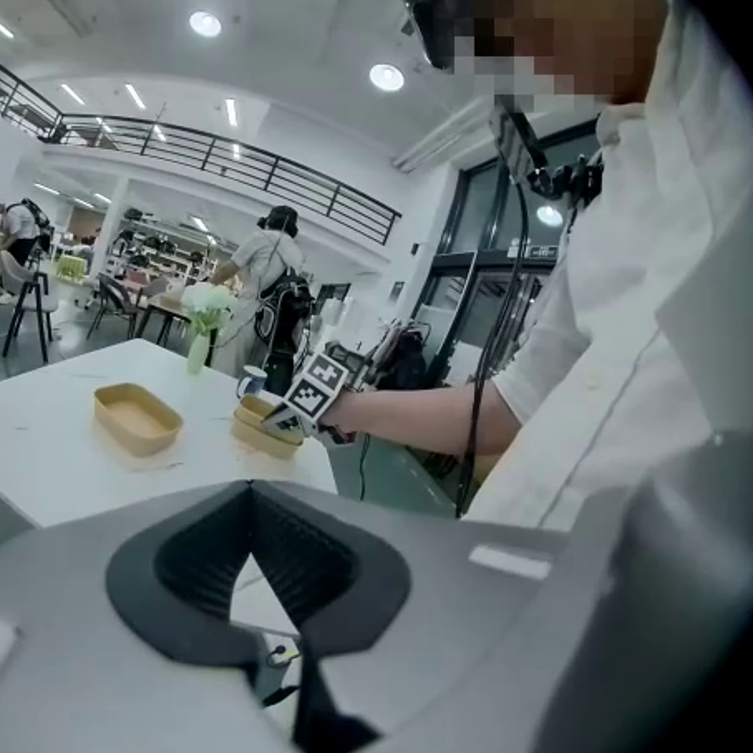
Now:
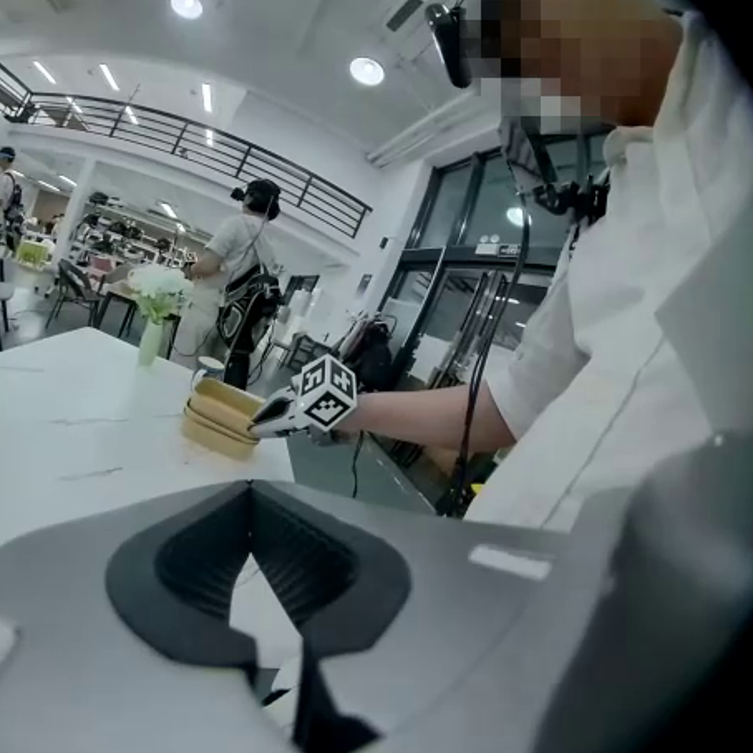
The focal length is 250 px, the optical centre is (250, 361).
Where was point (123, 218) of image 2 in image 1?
[157, 232]
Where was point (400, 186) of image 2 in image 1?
[428, 191]
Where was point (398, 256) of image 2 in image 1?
[430, 262]
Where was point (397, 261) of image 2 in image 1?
[429, 267]
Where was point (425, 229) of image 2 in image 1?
[456, 234]
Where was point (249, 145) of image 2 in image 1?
[276, 157]
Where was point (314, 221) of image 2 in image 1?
[343, 229]
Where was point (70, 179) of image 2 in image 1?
[105, 197]
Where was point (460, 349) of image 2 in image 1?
[495, 354]
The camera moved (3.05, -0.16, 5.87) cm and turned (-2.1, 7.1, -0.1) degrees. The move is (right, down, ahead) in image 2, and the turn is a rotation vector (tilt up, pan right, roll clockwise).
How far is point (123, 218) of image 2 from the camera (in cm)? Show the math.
In image 1: (157, 232)
Lens distortion: too large to triangulate
Depth by eye: about 405.0 cm
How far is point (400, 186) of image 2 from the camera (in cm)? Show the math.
In image 1: (428, 191)
Lens distortion: too large to triangulate
Depth by eye: about 352.0 cm
